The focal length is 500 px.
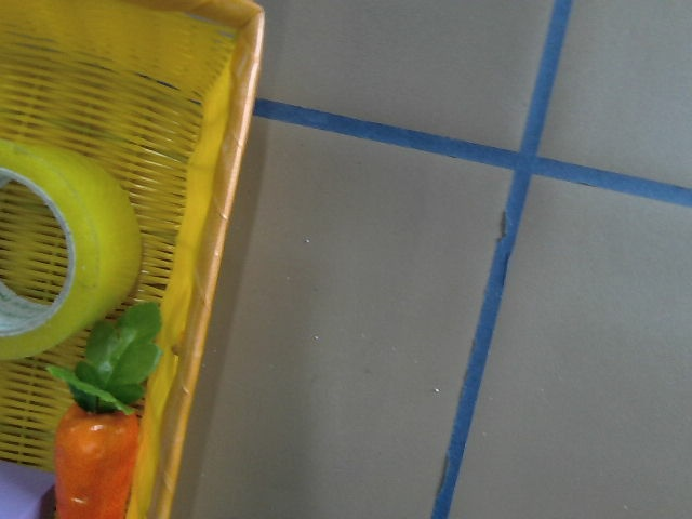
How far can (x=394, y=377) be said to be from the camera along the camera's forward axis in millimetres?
298

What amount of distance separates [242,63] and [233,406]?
0.194 m

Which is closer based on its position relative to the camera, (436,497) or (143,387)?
(143,387)

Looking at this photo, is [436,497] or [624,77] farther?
[436,497]

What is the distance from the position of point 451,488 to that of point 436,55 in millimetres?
255

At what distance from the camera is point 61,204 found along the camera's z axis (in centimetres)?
23.6

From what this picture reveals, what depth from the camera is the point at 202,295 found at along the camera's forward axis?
9.06 inches

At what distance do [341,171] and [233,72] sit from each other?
0.085 metres

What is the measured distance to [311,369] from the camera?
0.978ft

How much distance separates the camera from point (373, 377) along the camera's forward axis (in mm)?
298

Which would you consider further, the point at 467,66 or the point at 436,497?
the point at 436,497

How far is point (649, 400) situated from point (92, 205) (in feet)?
1.077

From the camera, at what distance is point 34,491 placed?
0.282 metres

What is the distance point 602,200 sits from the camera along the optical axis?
0.940 ft

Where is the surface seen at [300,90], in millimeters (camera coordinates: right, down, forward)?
(-27, -95, 283)

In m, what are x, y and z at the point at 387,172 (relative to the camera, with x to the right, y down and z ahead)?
(0.023, -0.049, 0.287)

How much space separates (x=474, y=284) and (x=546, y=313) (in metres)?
0.046

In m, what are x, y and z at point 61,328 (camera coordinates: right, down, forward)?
(-0.143, 0.035, 0.250)

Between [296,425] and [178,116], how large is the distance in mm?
192

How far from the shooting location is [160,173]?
283 millimetres

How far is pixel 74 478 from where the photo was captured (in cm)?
26.1
